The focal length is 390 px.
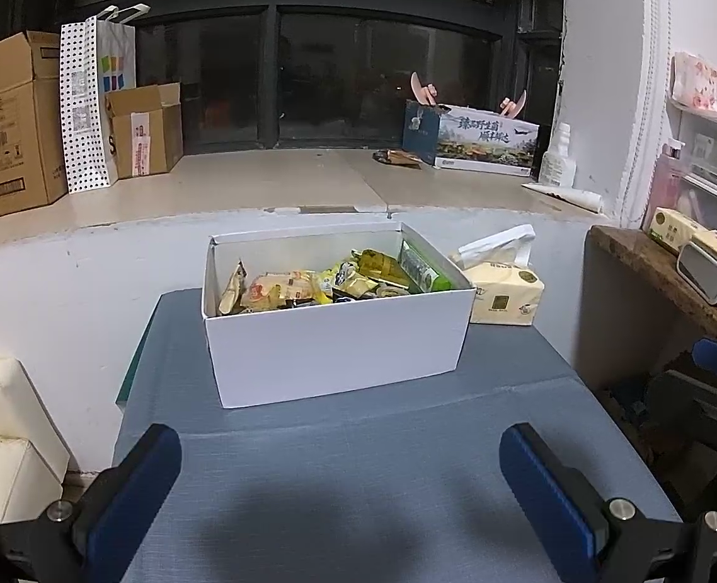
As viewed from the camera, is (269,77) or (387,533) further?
(269,77)

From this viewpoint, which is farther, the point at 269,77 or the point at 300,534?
the point at 269,77

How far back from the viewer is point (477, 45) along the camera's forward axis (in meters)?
1.013

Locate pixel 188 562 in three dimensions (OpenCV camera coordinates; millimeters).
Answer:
(-138, 219, 236)

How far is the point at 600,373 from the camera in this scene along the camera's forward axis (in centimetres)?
103.4

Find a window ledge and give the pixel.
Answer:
(256,186)

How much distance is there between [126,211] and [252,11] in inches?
26.86

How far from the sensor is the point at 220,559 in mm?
245

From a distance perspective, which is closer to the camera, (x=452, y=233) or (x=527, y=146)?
(x=452, y=233)

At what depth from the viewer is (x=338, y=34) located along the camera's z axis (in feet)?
3.041

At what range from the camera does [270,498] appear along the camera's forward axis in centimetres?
30.5

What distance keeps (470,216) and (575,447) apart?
42.8 centimetres

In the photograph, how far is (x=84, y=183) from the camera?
2.250 feet

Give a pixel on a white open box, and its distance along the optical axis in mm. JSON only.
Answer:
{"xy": [337, 347], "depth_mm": 392}

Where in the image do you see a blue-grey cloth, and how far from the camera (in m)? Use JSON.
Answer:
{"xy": [351, 463], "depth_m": 0.347}

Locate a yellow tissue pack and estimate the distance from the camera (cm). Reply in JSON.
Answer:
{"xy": [504, 289], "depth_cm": 53.6}

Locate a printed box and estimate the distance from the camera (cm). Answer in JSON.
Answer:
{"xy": [477, 142], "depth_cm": 90.7}

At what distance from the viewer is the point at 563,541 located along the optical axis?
0.067 metres

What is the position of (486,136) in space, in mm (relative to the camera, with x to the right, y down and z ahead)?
(328, -399, 902)

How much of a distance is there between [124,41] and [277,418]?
0.977 metres

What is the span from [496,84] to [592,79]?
0.402 m

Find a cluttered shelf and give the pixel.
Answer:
(678, 286)

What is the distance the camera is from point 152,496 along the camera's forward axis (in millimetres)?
82
